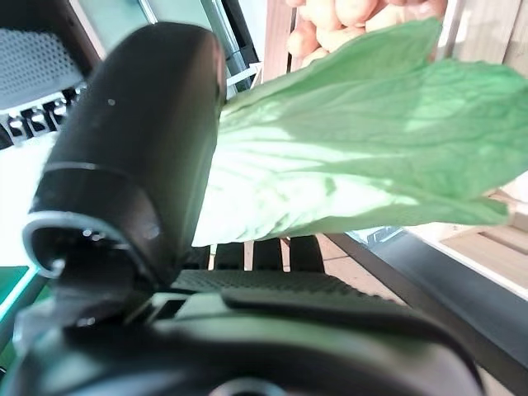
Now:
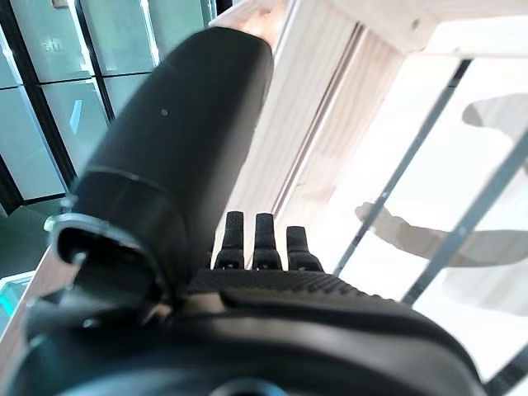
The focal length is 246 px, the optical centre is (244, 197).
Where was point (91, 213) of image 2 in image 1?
on the gripper
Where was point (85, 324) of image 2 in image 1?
on the gripper
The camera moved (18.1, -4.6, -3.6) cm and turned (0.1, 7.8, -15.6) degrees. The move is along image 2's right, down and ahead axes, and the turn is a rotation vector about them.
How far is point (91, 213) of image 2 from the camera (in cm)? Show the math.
Match in image 1: it moves with the camera, so can't triangulate
Estimated depth ≈ 4.9 cm
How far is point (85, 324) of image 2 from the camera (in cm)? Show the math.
Match in image 1: it moves with the camera, so can't triangulate
Estimated depth ≈ 4.9 cm
